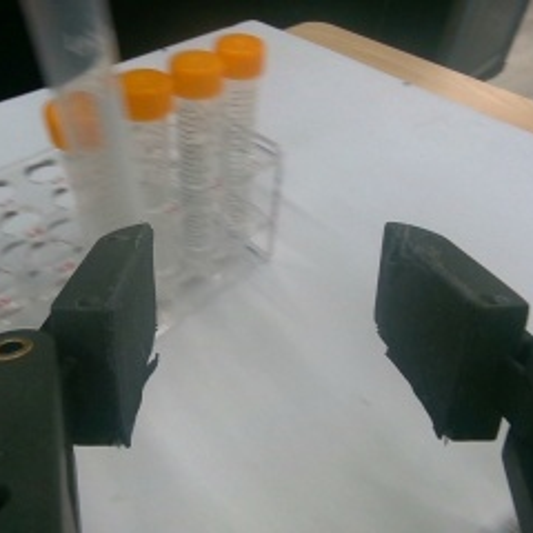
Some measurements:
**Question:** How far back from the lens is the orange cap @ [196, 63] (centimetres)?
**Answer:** The camera is 17.8 centimetres from the orange cap @ [196, 63].

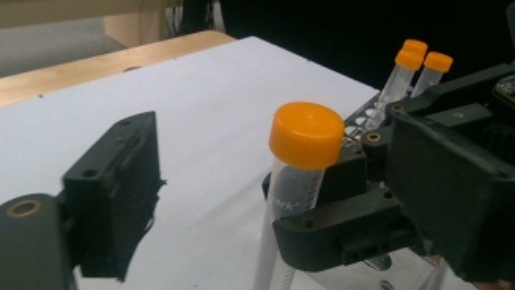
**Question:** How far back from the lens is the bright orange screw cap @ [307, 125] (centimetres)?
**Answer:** The camera is 9.4 centimetres from the bright orange screw cap @ [307, 125].

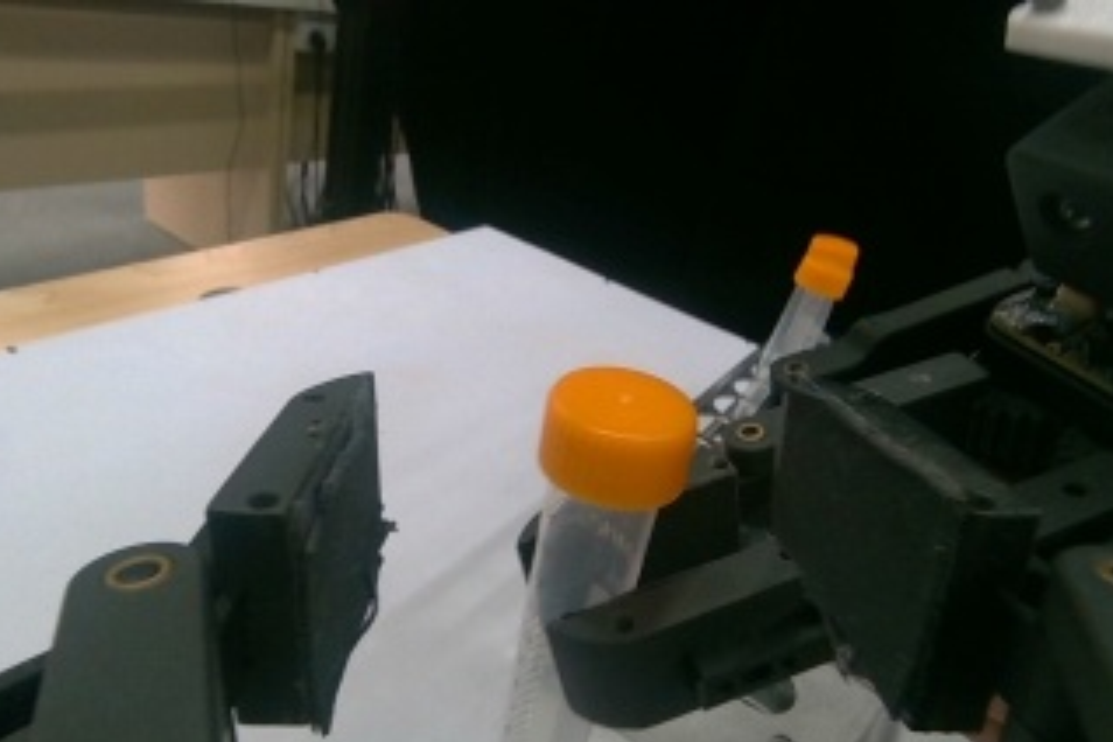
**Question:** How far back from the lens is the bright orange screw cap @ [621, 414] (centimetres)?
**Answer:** The camera is 9.9 centimetres from the bright orange screw cap @ [621, 414].

